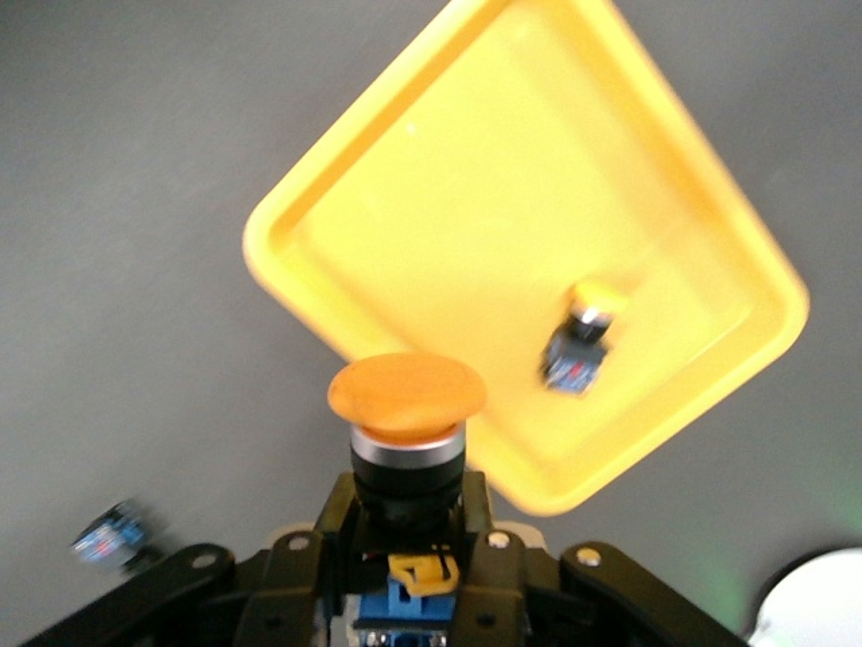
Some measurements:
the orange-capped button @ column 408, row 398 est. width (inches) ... 1.5
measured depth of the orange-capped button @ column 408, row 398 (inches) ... 4.8
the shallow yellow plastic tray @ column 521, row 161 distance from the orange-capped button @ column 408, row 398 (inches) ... 10.6
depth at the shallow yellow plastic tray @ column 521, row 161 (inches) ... 13.7
